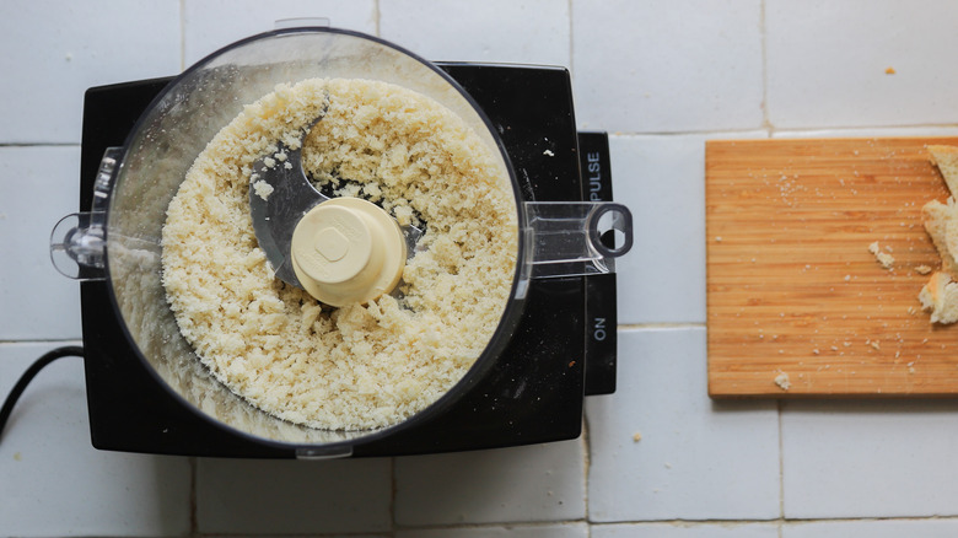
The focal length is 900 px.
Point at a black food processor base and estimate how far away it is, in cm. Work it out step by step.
Pixel: (493, 402)
Endpoints: (87, 354), (614, 276)
Size in the image = √((614 − 87)² + (354 − 276)²) = 533 px
True size ≈ 25.4 cm
Distance from the camera = focal length × true size ÷ size in the image = 900 × 25.4 ÷ 533 = 42.9 cm
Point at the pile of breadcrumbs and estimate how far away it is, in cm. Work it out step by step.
Pixel: (349, 337)
Endpoints: (214, 371), (479, 140)
Size in the image = √((479 − 214)² + (371 − 140)²) = 352 px
True size ≈ 16.4 cm
Distance from the camera = focal length × true size ÷ size in the image = 900 × 16.4 ÷ 352 = 41.9 cm
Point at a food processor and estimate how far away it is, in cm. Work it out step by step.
Pixel: (522, 340)
Endpoints: (50, 247), (625, 252)
Size in the image = √((625 − 50)² + (252 − 247)²) = 575 px
True size ≈ 27.2 cm
Distance from the camera = focal length × true size ÷ size in the image = 900 × 27.2 ÷ 575 = 42.6 cm
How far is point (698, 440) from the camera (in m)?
0.52
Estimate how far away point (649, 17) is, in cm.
52.5
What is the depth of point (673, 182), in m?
0.52
